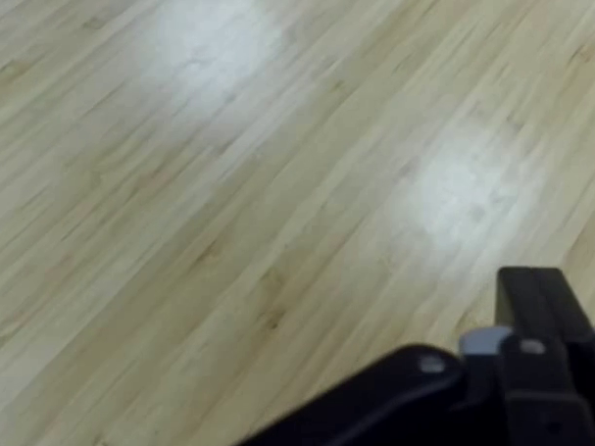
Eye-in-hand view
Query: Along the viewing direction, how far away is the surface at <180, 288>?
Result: 10.7 in
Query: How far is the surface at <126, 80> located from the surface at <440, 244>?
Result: 5.7 in
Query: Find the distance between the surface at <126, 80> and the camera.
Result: 12.1 in
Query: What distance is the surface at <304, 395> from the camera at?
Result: 10.1 in
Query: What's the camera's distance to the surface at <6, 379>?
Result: 10.0 in
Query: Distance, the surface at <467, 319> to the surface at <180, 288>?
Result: 4.2 in
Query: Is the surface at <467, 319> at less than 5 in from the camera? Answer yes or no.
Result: no
